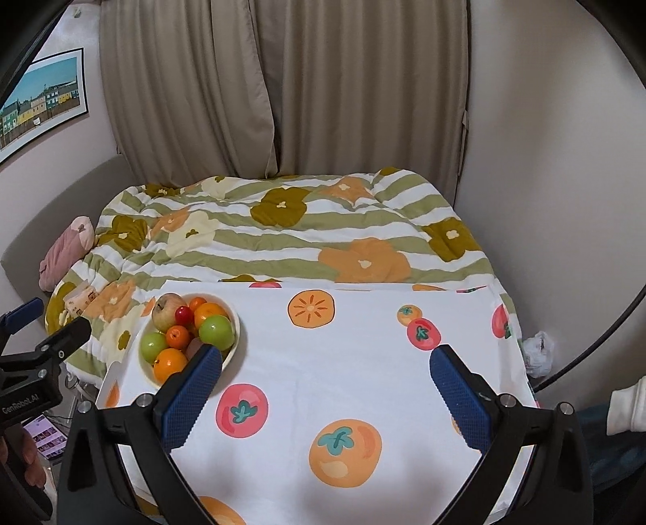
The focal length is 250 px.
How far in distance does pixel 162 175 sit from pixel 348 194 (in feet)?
4.053

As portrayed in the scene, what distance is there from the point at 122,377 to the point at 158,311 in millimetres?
155

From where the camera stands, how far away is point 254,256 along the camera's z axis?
83.5 cm

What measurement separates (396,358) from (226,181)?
1229 mm

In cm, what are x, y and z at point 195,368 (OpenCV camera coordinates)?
(-5.2, 3.8, 8.6)

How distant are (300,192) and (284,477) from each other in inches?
38.59

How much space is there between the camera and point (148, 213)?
1.022m

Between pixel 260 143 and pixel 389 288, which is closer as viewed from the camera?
pixel 389 288

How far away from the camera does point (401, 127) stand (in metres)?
1.106

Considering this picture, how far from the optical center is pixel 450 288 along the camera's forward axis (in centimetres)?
64.8

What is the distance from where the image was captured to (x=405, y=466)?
0.230 metres

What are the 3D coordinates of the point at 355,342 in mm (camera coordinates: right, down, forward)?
(50, 103, 375)

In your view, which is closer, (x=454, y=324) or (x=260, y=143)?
(x=454, y=324)

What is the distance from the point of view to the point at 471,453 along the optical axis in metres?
0.224

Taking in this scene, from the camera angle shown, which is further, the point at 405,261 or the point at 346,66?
the point at 346,66

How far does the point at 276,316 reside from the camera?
417mm

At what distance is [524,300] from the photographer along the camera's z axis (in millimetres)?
729

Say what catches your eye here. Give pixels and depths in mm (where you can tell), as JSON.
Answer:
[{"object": "cloth", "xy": [342, 363], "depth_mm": 349}, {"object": "crumpled bag", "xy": [537, 353]}, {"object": "white wall", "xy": [544, 181]}, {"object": "bowl", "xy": [236, 335], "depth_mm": 351}]
